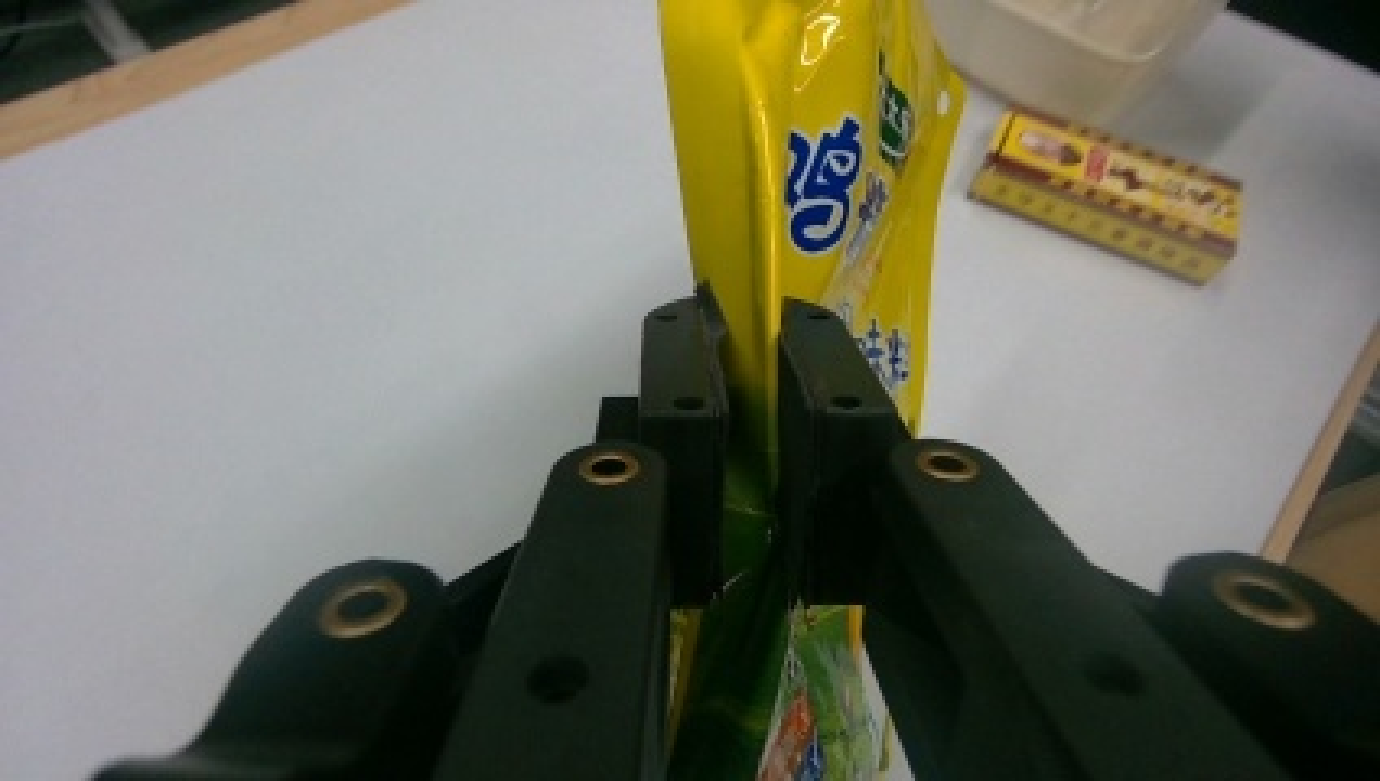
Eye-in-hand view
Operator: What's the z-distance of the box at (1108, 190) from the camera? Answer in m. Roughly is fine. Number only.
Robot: 0.34
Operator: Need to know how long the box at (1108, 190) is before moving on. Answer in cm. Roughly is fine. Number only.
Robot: 12
